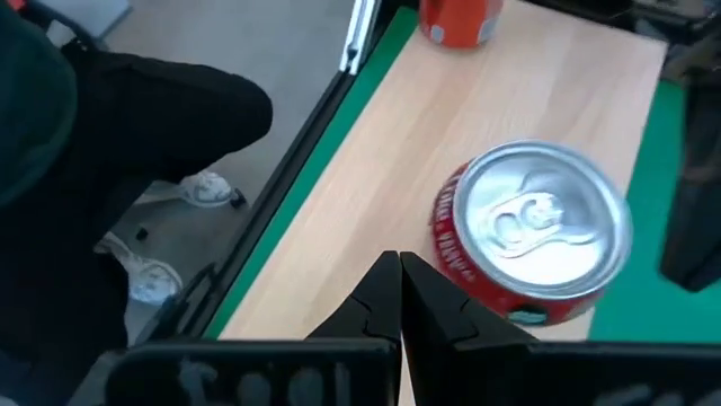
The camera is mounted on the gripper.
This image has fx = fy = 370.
Input: You're trying to reach the red cola can at pixel (532, 227). Move left or right?
Output: right
